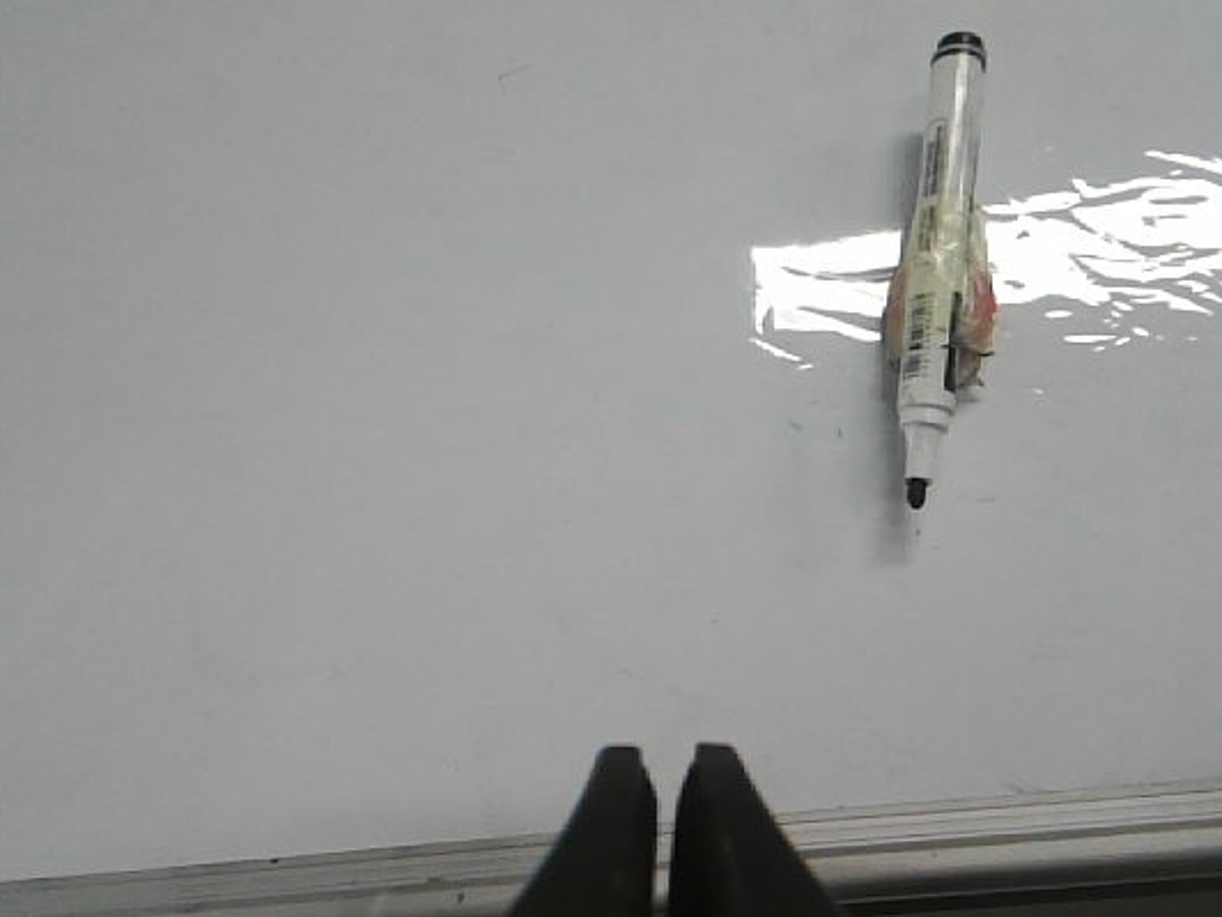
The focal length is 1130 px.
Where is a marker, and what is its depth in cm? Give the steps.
Pixel: (931, 281)
Edges: (900, 268), (971, 273)
Size in the image = sqrt((971 - 900)^2 + (273 - 268)^2) = 71 px
Real size ≈ 1.9 cm
Distance = focal length * real size / size in the image = 1130 * 1.9 / 71 = 30.2 cm
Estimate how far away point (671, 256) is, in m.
0.34
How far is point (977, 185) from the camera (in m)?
0.34
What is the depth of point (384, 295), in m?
0.34
